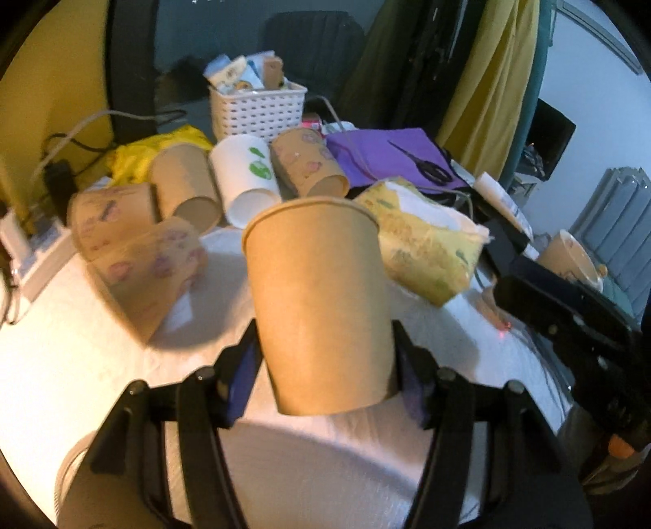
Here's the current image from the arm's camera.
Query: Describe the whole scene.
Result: A black gripper has its jaws on either side of a plain brown paper cup above a white-covered table. Behind it are more paper cups, a white basket filled with small items, a purple cloth and a yellow patterned packet. Yellow curtains and a pale wall can be seen in the background.
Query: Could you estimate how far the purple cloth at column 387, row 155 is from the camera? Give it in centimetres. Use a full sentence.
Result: In this image, the depth of the purple cloth at column 387, row 155 is roughly 32.3 cm.
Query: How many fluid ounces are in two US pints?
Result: There are 32 US fluid ounces in two US pints.
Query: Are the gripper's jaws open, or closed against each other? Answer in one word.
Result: Open
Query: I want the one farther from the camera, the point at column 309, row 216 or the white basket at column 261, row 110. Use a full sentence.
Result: Between the point at column 309, row 216 and the white basket at column 261, row 110, the more distant from the lens is the white basket at column 261, row 110.
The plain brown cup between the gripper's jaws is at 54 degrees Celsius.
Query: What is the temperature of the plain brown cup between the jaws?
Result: The plain brown cup is at 54 degrees Celsius.
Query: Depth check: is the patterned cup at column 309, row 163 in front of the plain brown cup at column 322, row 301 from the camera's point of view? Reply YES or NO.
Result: NO
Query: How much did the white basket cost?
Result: I can't tell the basket's price from the photo.
